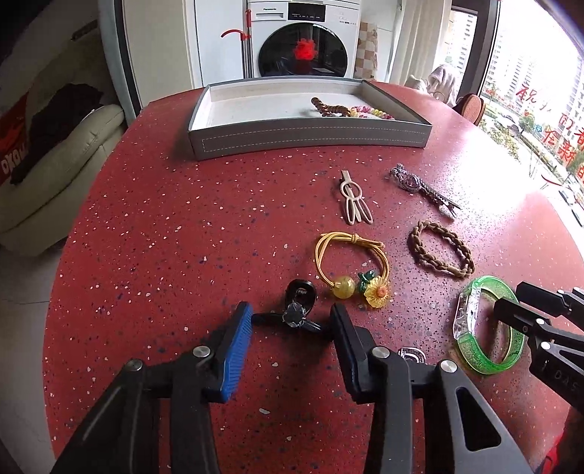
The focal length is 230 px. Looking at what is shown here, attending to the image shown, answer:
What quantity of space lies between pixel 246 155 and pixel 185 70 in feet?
2.882

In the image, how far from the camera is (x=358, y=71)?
1.131 metres

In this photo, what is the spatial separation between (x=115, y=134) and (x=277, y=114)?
2.982 feet

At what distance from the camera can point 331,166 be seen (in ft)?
0.716

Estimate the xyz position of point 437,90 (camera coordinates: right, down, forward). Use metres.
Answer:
(0.621, -0.642, 0.702)

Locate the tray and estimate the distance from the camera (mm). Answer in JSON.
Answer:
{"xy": [308, 137], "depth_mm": 230}

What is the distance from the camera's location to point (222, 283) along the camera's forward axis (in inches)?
5.53

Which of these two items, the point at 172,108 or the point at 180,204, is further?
the point at 172,108

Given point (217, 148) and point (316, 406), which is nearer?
point (316, 406)

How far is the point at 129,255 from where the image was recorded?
0.499 ft

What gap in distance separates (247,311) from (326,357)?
0.167ft

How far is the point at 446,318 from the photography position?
0.124m

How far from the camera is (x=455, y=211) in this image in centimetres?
19.0

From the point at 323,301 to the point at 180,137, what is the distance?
10.94 inches

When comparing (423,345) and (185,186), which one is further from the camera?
(185,186)

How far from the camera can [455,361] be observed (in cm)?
10.5

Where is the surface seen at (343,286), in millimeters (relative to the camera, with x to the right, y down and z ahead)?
(30, 28, 129)

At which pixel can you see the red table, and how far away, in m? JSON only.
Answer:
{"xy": [147, 233], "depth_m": 0.166}

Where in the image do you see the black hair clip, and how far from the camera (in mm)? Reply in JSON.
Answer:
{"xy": [299, 306], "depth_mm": 115}

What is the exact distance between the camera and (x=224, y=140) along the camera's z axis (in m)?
0.211
